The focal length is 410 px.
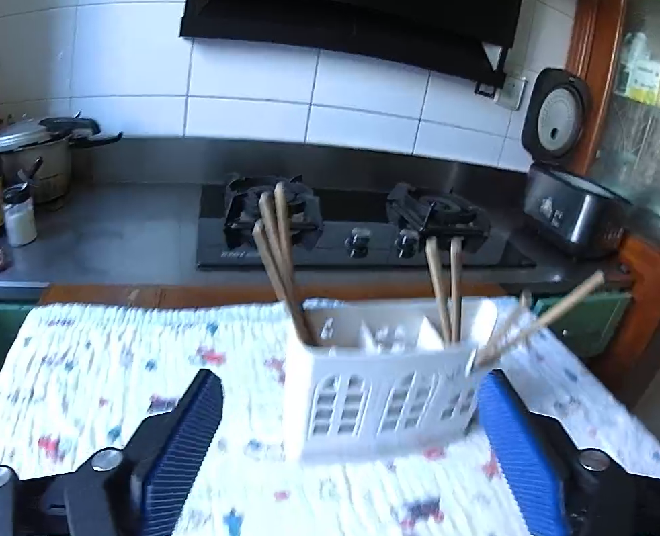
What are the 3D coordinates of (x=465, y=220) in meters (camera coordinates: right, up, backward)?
(0.337, 0.119, -0.992)

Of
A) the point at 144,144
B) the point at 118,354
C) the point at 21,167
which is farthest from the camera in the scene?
the point at 144,144

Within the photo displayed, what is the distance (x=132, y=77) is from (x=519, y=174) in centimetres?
123.4

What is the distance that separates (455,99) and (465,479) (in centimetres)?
108.5

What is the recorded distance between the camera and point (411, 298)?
66.9 centimetres

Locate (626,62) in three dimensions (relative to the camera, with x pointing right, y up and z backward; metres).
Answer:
(0.945, 0.669, -0.957)

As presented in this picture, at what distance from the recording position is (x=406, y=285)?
70.9 cm

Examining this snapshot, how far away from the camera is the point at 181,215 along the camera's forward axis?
0.85 meters

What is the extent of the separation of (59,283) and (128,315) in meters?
0.17

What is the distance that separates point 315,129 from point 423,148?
0.34m

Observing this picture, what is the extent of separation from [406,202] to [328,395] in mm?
776

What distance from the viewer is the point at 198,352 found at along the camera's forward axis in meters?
0.47

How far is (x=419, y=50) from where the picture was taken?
98.2 cm

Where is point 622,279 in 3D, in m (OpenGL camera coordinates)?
(0.800, -0.031, -0.936)

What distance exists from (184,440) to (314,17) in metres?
1.04

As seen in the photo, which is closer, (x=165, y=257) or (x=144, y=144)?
(x=165, y=257)

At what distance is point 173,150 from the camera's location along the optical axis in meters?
0.99

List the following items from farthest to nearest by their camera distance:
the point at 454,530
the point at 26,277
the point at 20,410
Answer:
the point at 26,277 > the point at 20,410 > the point at 454,530

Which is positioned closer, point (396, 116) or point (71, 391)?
point (71, 391)

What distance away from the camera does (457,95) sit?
1.13 m

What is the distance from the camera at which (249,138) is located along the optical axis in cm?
105.4

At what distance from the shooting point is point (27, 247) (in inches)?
24.99
